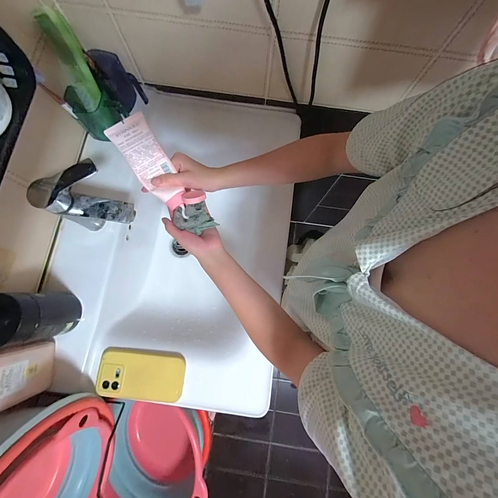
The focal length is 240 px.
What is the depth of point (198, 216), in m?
0.433
